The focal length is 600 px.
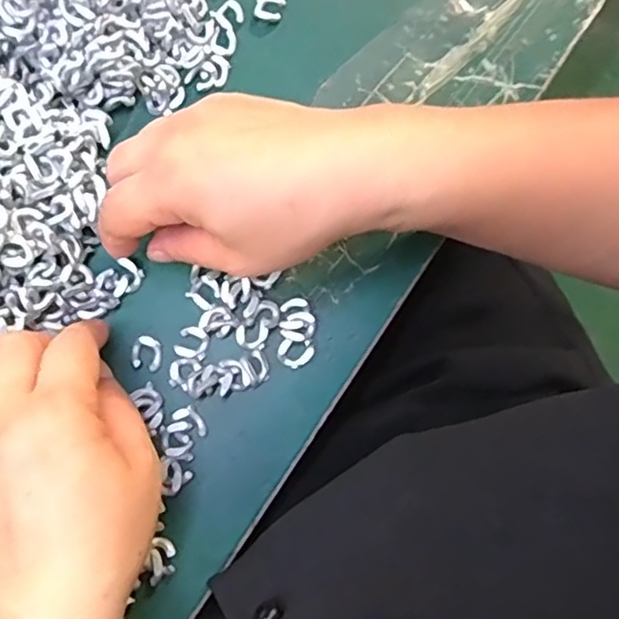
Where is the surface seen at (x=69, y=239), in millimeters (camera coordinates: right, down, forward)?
(-113, -33, 272)

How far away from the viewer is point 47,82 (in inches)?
11.04

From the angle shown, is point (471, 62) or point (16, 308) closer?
point (16, 308)

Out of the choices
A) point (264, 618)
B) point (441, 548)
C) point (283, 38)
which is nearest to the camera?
point (441, 548)

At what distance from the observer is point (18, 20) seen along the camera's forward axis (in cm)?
27.7

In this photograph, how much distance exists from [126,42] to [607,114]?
0.727ft

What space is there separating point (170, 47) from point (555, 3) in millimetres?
207

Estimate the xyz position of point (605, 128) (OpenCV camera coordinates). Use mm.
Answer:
(116, -72, 247)

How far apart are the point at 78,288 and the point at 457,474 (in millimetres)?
181

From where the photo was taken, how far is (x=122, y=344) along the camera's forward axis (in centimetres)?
28.3

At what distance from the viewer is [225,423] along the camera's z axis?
0.925 ft

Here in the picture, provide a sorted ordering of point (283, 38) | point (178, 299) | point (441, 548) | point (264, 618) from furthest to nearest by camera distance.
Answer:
point (283, 38), point (178, 299), point (264, 618), point (441, 548)

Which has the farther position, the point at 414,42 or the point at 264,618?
the point at 414,42

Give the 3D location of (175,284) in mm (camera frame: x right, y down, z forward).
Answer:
(-66, -12, 289)

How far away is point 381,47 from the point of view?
12.54 inches

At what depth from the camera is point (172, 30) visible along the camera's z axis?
0.298m

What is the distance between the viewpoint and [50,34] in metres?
0.283

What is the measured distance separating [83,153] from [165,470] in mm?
154

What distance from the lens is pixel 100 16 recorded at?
0.286 metres

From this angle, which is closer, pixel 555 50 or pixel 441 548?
pixel 441 548

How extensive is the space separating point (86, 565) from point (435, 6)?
0.313 metres

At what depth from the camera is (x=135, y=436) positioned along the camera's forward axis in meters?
0.236
